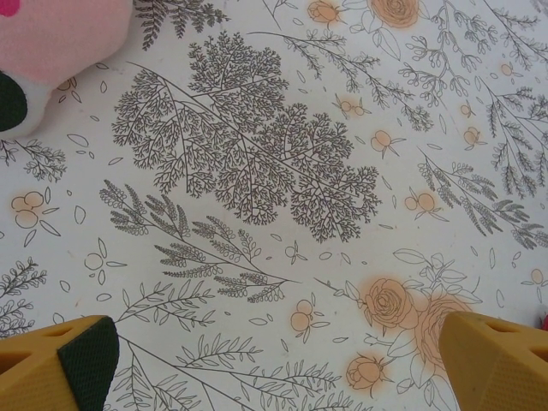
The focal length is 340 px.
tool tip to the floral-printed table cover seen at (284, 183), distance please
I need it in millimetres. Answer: 109
